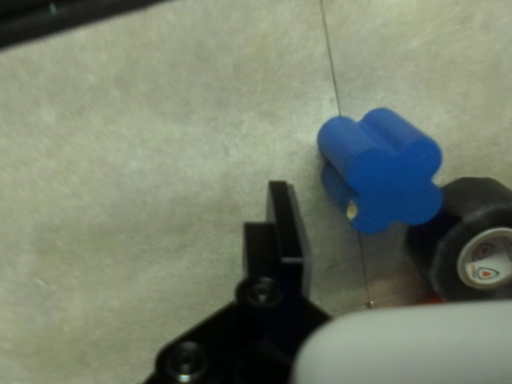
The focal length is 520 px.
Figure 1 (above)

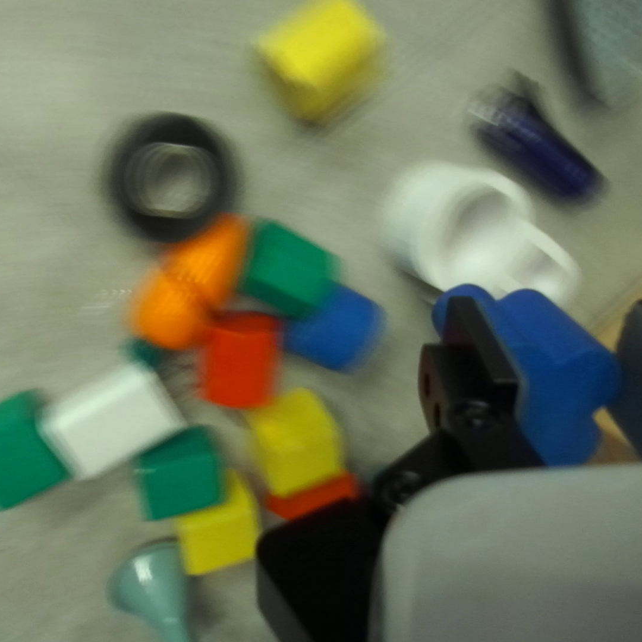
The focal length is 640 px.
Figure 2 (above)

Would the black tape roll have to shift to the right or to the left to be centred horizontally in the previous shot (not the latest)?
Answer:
left
